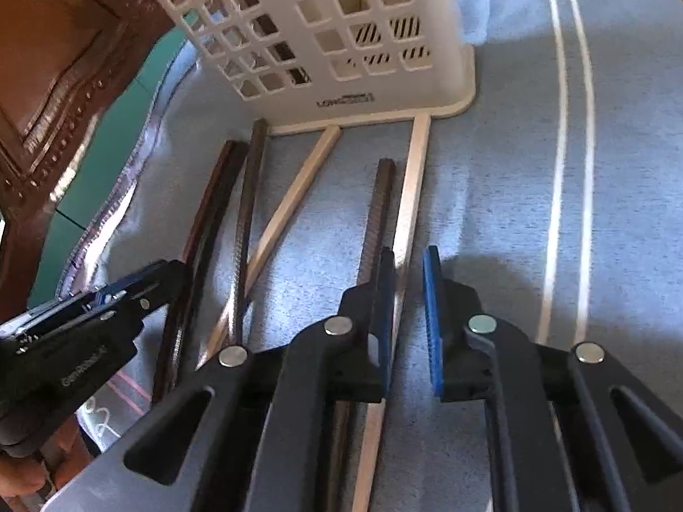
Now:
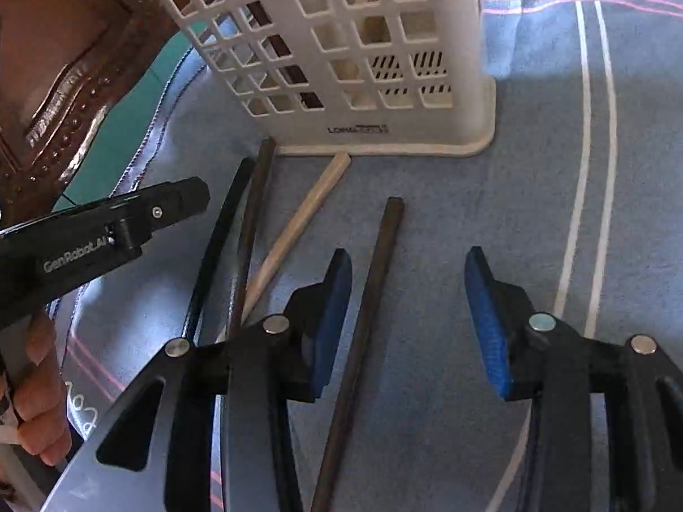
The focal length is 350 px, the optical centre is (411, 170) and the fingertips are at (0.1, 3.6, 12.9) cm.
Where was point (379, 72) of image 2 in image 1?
[361, 41]
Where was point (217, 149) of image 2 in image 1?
[210, 138]
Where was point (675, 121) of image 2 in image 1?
[650, 69]
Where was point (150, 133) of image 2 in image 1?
[145, 134]
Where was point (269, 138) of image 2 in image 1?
[260, 119]
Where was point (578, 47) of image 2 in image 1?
[549, 9]
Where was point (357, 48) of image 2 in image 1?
[339, 18]
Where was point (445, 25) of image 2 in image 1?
out of view
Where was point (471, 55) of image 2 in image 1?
[446, 20]
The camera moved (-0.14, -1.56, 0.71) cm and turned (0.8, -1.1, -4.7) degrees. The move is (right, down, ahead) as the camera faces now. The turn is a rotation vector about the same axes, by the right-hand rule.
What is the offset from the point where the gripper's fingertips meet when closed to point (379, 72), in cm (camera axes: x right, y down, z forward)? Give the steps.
Same point in image 1: (361, 41)
Lens distortion: too large to triangulate
Depth ≈ 13.9 cm
Right of the camera = (x − centre x) × depth / focal length = (379 − 411) × 13.9 / 350 = -1.3 cm
Down from the camera = (y − centre y) × depth / focal length = (72 − 170) × 13.9 / 350 = -3.9 cm
Offset = (right, down, depth) − fingertips = (-1.3, -3.9, 13.9) − (0.1, 3.6, 12.9) = (-1.4, -7.5, 1.0) cm
Is that point where the fingertips would close? no
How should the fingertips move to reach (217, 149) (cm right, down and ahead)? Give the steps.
Same point in image 1: (210, 138)
Lens distortion: too large to triangulate
Depth ≈ 20.6 cm
Right of the camera ≈ -12.9 cm
Down from the camera ≈ -1.4 cm
Offset = (right, down, depth) − fingertips = (-12.9, -1.4, 20.6) − (0.1, 3.6, 12.9) = (-13.0, -5.0, 7.7) cm
Is that point where the fingertips would close? no
